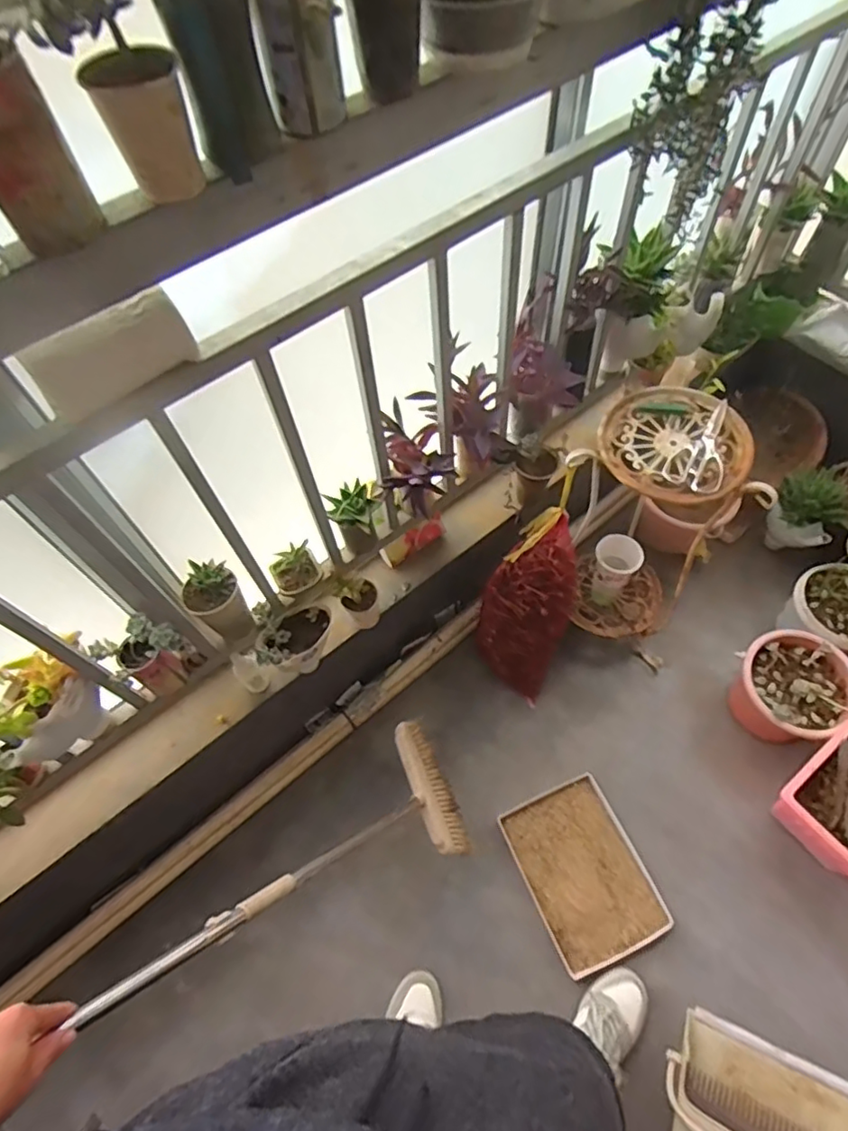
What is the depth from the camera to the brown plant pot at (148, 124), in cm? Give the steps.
Edges: (121, 47), (162, 204)
Actual size across the view ≈ 12.6 cm
Size in the image = √((162 - 121)² + (204 - 47)²) = 162 px
Focal length ≈ 600 px
Depth = focal length × actual size / size in the image = 600 × 12.6 / 162 = 46.7 cm
